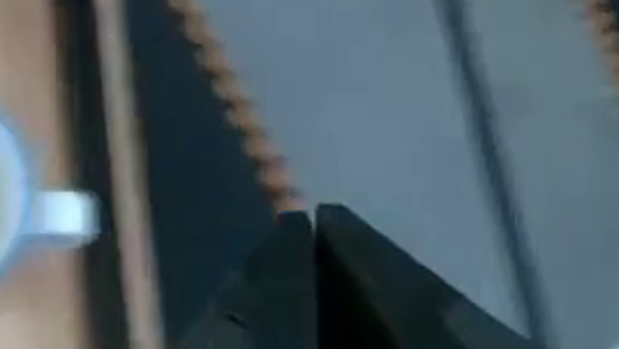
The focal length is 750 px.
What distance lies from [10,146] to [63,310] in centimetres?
12.4

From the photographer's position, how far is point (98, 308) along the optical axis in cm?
37.1

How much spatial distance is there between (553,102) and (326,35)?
67.3 cm

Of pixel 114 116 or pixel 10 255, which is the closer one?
pixel 10 255

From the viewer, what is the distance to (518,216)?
5.861 ft

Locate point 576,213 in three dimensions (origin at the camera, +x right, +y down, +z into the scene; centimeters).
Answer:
(62.7, 9.0, 189.3)

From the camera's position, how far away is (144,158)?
0.414 meters

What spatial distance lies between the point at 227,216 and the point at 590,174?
168.5 cm

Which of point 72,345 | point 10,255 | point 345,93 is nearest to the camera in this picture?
point 10,255

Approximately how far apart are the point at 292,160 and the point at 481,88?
585mm

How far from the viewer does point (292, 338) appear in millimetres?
70

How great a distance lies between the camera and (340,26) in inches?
64.67

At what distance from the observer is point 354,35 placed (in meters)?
1.658

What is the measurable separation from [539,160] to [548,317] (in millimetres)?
369

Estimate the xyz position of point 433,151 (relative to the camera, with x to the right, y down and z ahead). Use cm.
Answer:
(26.4, -5.3, 169.6)

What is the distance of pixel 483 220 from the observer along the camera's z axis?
1723 mm

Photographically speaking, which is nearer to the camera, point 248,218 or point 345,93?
point 248,218

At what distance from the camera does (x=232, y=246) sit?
0.440 metres

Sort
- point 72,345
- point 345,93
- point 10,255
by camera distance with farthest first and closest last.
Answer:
point 345,93, point 72,345, point 10,255

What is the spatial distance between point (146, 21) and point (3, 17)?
8.8cm

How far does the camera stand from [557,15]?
2072mm

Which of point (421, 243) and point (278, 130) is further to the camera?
point (421, 243)

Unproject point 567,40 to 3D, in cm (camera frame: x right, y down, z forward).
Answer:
(67.0, -35.6, 205.9)
